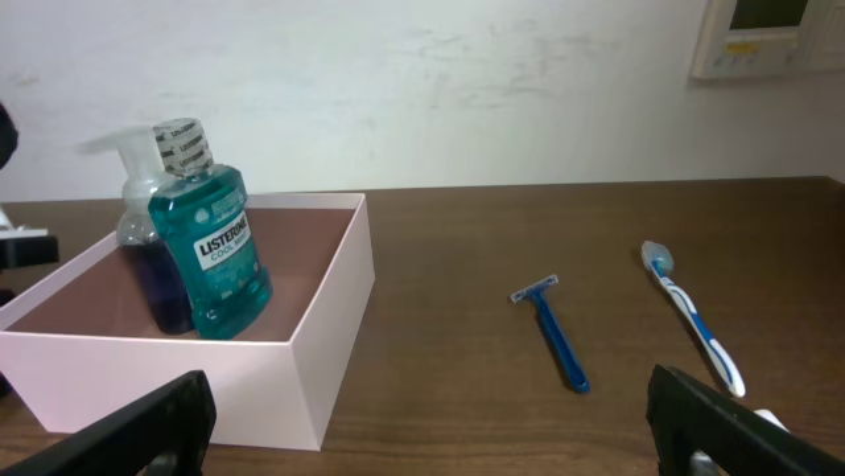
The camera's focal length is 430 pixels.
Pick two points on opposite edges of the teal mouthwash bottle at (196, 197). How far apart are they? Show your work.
Real size: about 17.4 cm
Edge pixels: (173, 121), (238, 332)
Size in pixels = sqrt((238 - 173)^2 + (332 - 121)^2) = 221 px
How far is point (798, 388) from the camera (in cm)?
29.4
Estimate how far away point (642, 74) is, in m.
0.548
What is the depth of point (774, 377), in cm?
30.3
